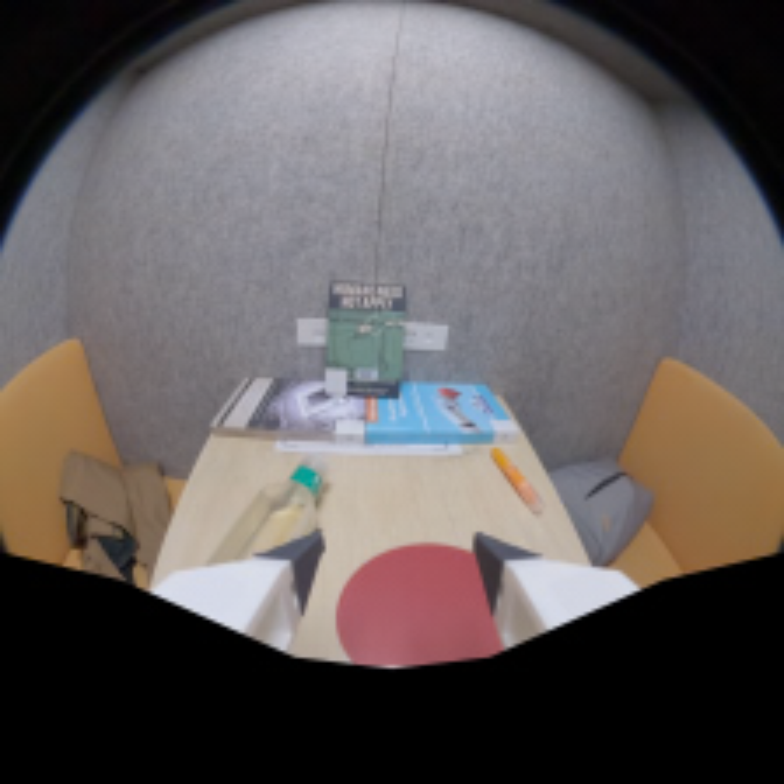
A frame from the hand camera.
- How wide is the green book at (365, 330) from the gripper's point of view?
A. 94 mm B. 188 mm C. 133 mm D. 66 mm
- C
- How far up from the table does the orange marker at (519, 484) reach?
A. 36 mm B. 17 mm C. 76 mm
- B
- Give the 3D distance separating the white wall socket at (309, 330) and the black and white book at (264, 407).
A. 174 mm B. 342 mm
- A
